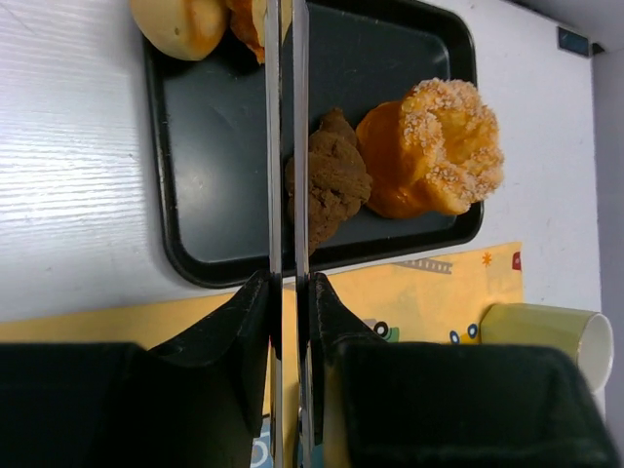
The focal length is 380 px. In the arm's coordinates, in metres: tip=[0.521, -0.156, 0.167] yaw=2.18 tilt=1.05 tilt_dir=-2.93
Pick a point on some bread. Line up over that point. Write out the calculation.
Bread: at (185, 29)
Where the gripper would land: (192, 270)
Offset right in the picture ≈ -0.021 m
Offset up in the picture ≈ 0.136 m
Picture right, in the arm's axes = (cos(yaw), sin(yaw)) = (cos(2.18), sin(2.18)) = (-0.572, 0.820)
Picture up, in the arm's axes = (-sin(yaw), cos(yaw)) = (-0.820, -0.572)
Move = offset right × picture right + offset up × picture up = -0.021 × (-0.572, 0.820) + 0.136 × (-0.820, -0.572) = (-0.100, -0.095) m
Target = tip + move = (0.521, -0.156) + (-0.100, -0.095) = (0.421, -0.251) m
Distance to move = √((-0.100)² + (-0.095)²) = 0.138 m
Lined up before moving (within 0.02 m)? 0.138 ≥ 0.02, so no
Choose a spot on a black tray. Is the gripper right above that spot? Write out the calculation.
Black tray: at (373, 48)
Where the gripper would land: (192, 270)
Offset right in the picture ≈ 0.172 m
Offset up in the picture ≈ 0.208 m
Picture right, in the arm's axes = (cos(yaw), sin(yaw)) = (cos(2.18), sin(2.18)) = (-0.572, 0.820)
Picture up, in the arm's axes = (-sin(yaw), cos(yaw)) = (-0.820, -0.572)
Move = offset right × picture right + offset up × picture up = 0.172 × (-0.572, 0.820) + 0.208 × (-0.820, -0.572) = (-0.269, 0.022) m
Target = tip + move = (0.521, -0.156) + (-0.269, 0.022) = (0.252, -0.134) m
Distance to move = √((-0.269)² + 0.022²) = 0.270 m
Lined up (within 0.02 m)? 0.270 ≥ 0.02, so no
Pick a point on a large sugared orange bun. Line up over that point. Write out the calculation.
Large sugared orange bun: at (427, 145)
Where the gripper would land: (192, 270)
Offset right in the picture ≈ 0.153 m
Offset up in the picture ≈ 0.091 m
Picture right, in the arm's axes = (cos(yaw), sin(yaw)) = (cos(2.18), sin(2.18)) = (-0.572, 0.820)
Picture up, in the arm's axes = (-sin(yaw), cos(yaw)) = (-0.820, -0.572)
Move = offset right × picture right + offset up × picture up = 0.153 × (-0.572, 0.820) + 0.091 × (-0.820, -0.572) = (-0.162, 0.073) m
Target = tip + move = (0.521, -0.156) + (-0.162, 0.073) = (0.359, -0.083) m
Distance to move = √((-0.162)² + 0.073²) = 0.178 m
Lined up before moving (within 0.02 m)? 0.178 ≥ 0.02, so no
